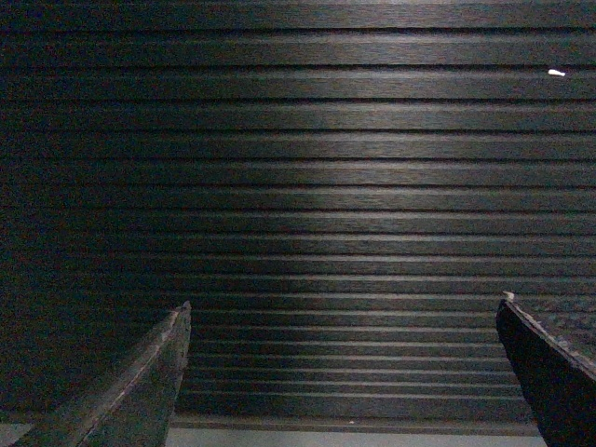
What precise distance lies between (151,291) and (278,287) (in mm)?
125

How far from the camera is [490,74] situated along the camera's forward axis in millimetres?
262

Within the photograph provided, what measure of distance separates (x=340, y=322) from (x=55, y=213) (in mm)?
289

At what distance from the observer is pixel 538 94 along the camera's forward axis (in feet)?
0.88

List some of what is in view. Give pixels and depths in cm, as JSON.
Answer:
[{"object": "small bright fleck", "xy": [556, 72], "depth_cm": 26.1}]

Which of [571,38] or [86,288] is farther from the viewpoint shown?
[86,288]

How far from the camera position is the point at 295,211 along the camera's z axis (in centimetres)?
32.5

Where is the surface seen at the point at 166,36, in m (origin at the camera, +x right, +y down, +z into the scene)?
(-0.096, -0.135, 0.257)

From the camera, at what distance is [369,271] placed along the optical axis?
1.167ft

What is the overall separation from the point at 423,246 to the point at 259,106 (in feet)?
0.62

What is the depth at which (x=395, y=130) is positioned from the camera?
0.29 metres

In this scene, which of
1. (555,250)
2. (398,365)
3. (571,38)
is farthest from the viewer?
(398,365)

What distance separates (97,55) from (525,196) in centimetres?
34.8

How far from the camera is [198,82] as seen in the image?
0.27 meters

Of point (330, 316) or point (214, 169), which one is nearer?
point (214, 169)

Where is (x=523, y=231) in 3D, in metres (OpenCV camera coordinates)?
(0.193, 0.000, 0.328)

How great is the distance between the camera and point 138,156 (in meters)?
0.30

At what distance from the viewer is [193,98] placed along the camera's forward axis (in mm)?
277
